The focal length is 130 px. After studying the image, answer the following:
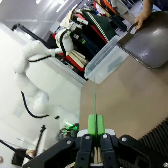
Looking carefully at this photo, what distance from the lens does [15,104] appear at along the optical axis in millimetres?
2168

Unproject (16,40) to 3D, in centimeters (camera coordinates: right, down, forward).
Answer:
(-109.9, -70.7, 176.0)

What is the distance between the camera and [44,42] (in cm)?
205.7

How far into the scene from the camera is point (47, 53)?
89.7 cm

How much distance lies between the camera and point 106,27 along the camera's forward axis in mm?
1628

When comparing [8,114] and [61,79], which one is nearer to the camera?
[61,79]

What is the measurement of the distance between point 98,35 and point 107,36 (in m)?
0.146

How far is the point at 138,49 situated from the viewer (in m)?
0.477

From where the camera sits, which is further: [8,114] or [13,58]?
[8,114]

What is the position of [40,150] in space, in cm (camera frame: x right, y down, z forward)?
(-42.1, 62.4, 103.4)

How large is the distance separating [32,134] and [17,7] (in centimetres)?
271.5

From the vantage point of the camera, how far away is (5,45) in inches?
68.18

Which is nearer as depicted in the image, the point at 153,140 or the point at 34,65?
the point at 153,140

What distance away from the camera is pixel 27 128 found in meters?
2.412

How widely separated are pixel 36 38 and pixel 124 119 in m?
2.194

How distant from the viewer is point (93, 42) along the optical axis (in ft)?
5.888

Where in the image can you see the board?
[94,101]

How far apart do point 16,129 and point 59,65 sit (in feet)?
5.637
